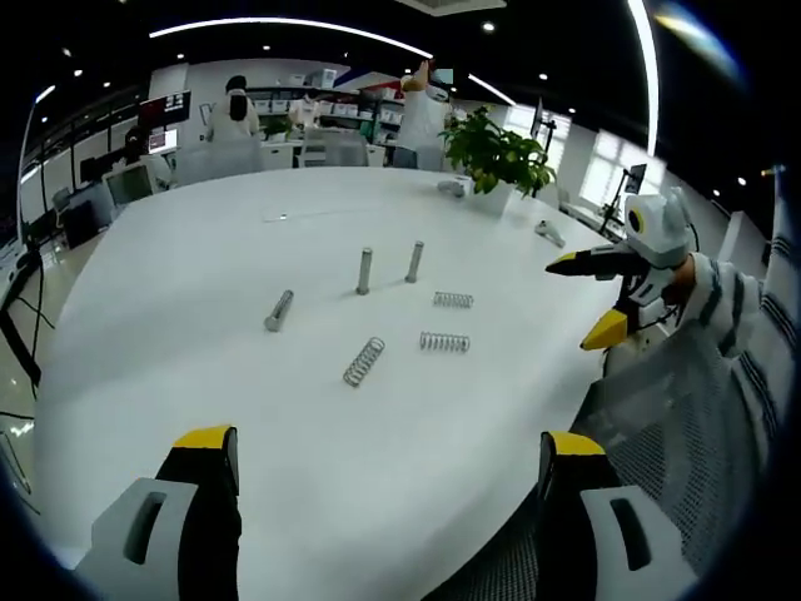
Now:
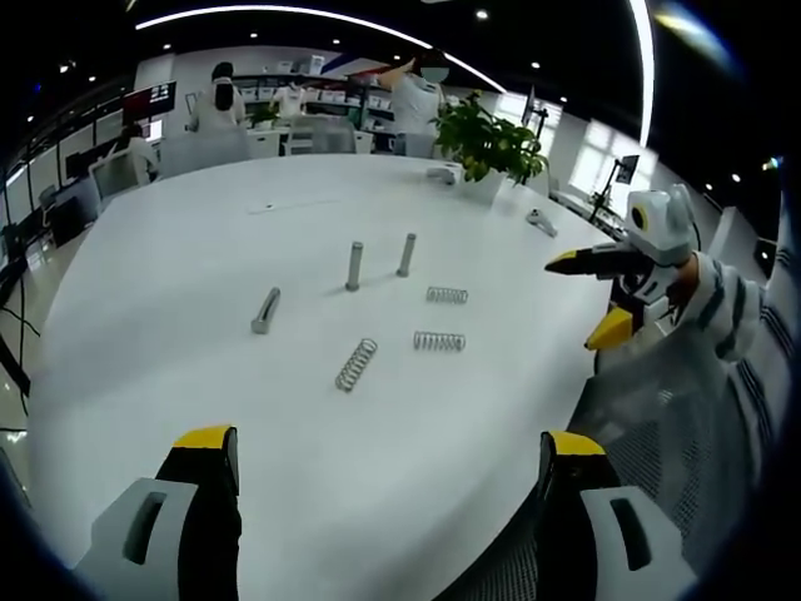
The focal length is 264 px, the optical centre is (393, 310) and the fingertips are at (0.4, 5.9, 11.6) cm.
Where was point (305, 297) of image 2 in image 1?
[317, 300]
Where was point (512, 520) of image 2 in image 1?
[510, 520]
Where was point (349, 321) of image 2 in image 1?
[359, 322]
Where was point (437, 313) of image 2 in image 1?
[443, 316]
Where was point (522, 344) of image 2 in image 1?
[527, 347]
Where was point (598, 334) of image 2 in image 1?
[594, 335]
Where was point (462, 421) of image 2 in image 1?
[465, 418]
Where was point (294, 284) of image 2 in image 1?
[306, 288]
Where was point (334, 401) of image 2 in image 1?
[341, 396]
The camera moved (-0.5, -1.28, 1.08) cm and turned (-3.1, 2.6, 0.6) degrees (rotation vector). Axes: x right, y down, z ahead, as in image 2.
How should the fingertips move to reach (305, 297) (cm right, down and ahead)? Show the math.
Same point in image 1: (317, 300)
Lens distortion: small
Without the rotation = (317, 300) rotated by (3.1, -2.6, -0.6) degrees = (303, 286)
Shift in y = 286 - 297 = -11 px
Pixels from centre = 286 - 310 = -24 px
Depth = (focal length × move down - pixels from centre × move ahead) / shift = (264 × (-1.28) - (-24) × 1.08) / (-11) = (-337.92 - (-25.92)) / (-11) = -312 / (-11) = 28.4 cm
Right of the camera ≈ -9.8 cm
Down from the camera ≈ -1.5 cm
From the fingertips = (right, down, depth) - fingertips = (-9.8, -1.5, 28.4) - (0.4, 5.9, 11.6) = (-10.2, -7.4, 16.8) cm
Between the fingers? no
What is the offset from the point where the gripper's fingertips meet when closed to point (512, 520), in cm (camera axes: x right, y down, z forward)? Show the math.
Same point in image 1: (510, 520)
Lens distortion: too large to triangulate
Depth by eye ≈ 14.1 cm
Right of the camera ≈ 9.3 cm
Down from the camera ≈ 16.3 cm
From the fingertips = (right, down, depth) - fingertips = (9.3, 16.3, 14.1) - (0.4, 5.9, 11.6) = (8.9, 10.4, 2.5) cm
Between the fingers? no
